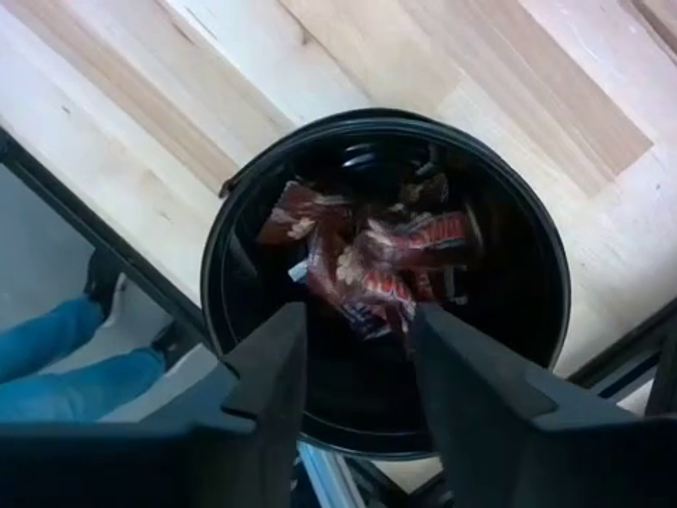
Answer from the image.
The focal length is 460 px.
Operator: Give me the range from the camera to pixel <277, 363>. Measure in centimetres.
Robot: 7.4 centimetres.
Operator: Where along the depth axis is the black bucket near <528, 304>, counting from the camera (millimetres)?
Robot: 213 millimetres.
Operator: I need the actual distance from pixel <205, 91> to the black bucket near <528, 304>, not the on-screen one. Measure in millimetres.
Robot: 222 millimetres.
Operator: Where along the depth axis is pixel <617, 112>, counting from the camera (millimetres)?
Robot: 259 millimetres.
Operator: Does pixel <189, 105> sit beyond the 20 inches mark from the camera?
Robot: Nope.
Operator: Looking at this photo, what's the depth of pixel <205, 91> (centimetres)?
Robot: 28.3 centimetres.
